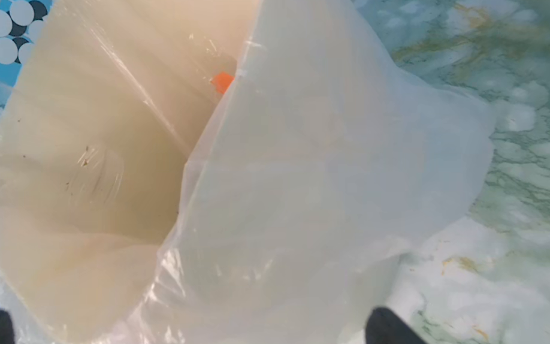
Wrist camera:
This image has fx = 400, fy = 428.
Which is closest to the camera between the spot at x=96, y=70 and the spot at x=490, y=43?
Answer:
I'd say the spot at x=96, y=70.
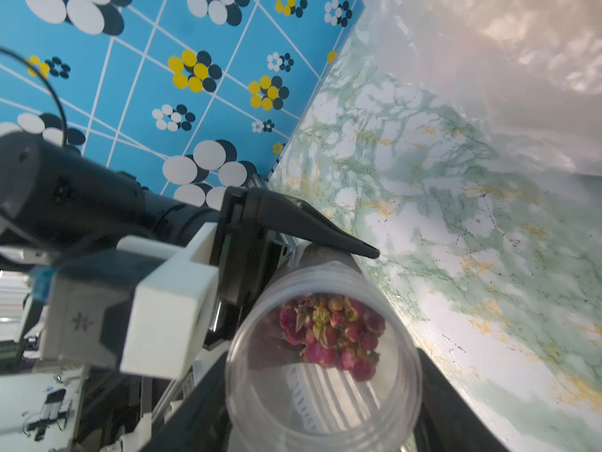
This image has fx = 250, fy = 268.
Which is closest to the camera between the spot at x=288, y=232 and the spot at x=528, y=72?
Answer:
I'd say the spot at x=528, y=72.
